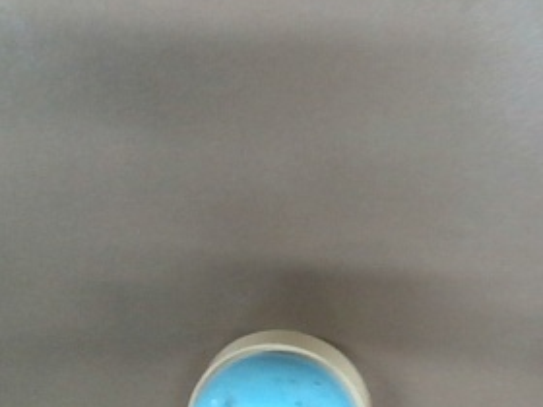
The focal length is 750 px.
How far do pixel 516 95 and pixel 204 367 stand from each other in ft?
0.478

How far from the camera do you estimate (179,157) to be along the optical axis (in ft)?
0.868

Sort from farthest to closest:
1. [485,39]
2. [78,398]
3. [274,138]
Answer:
[78,398], [274,138], [485,39]

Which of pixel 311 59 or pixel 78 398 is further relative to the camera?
pixel 78 398

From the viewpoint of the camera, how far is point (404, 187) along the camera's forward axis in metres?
0.251

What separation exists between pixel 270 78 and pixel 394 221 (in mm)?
64

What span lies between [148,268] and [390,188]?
0.091 metres

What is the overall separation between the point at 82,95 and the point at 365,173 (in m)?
0.102

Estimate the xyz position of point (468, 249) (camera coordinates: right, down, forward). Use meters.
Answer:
(0.067, 0.016, 0.251)

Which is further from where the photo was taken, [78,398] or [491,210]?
[78,398]

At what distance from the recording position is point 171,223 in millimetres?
270

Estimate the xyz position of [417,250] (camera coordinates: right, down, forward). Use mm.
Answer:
(50, 16, 254)

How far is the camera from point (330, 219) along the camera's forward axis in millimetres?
258

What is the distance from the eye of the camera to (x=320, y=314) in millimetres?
266

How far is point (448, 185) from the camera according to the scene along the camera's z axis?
0.248 m

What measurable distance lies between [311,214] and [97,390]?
10.5 centimetres

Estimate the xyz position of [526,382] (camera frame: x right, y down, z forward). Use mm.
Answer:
(89, 63, 256)

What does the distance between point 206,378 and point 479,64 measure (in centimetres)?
13.9

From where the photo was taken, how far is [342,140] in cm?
25.2

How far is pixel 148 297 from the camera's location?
0.277 m

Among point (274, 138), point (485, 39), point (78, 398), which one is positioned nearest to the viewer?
point (485, 39)

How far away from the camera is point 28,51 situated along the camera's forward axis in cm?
26.8
